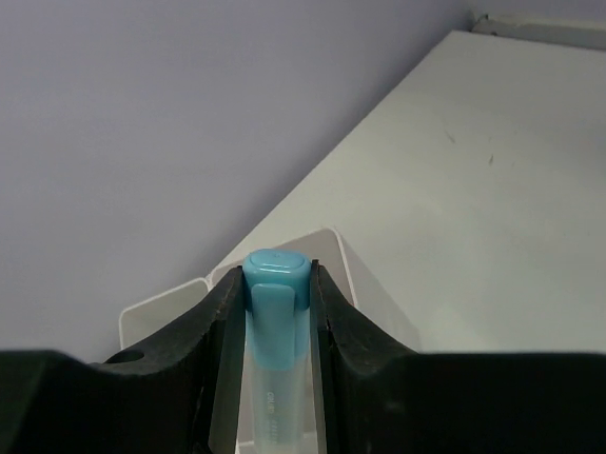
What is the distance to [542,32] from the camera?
429mm

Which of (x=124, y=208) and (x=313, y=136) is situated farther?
(x=313, y=136)

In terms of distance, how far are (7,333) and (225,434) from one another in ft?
1.598

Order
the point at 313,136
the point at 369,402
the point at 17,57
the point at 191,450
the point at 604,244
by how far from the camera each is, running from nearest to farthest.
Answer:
the point at 369,402 < the point at 191,450 < the point at 604,244 < the point at 17,57 < the point at 313,136

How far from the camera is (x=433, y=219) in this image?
36.7 cm

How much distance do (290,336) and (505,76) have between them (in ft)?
1.257

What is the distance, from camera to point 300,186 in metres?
0.498

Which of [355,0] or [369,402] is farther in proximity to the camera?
[355,0]

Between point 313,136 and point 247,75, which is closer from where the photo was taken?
point 247,75

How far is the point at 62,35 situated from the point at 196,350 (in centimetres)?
38.4

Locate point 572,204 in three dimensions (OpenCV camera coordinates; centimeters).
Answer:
(19.6, -1.6, 30.4)

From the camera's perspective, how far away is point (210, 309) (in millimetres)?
102

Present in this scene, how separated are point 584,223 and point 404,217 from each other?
0.460 ft

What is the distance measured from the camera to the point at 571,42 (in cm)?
39.6

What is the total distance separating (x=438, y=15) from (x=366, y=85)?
4.82 inches

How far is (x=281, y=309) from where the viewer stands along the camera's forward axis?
140 millimetres

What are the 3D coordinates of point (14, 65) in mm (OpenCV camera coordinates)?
(-249, -139, 348)

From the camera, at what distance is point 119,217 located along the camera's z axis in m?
0.451

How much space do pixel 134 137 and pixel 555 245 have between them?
38.6 cm

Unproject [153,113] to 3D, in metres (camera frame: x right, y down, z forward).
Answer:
(-0.151, -0.115, 0.415)

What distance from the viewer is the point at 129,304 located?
50.8 centimetres

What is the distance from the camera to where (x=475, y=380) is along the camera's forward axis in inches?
1.29

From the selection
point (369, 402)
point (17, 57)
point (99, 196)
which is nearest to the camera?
point (369, 402)
